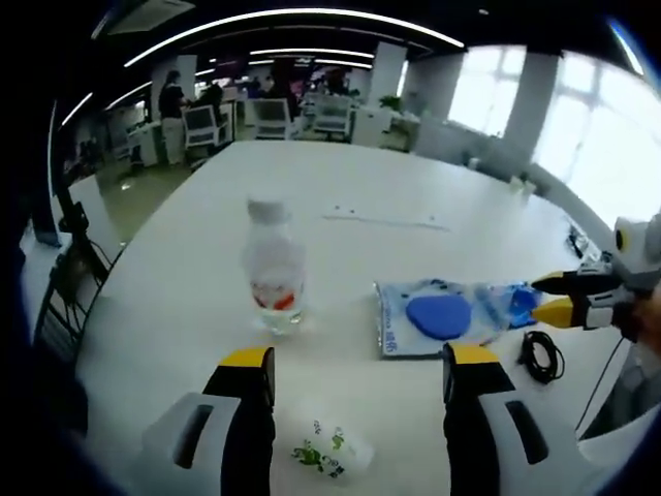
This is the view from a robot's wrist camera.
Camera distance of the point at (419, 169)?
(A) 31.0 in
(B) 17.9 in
A
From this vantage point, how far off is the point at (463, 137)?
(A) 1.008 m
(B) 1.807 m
B
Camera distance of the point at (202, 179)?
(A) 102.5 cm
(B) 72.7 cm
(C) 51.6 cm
C
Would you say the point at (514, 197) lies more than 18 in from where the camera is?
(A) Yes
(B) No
A
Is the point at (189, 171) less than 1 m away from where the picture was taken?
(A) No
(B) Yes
A
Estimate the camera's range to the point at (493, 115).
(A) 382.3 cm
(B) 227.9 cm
B
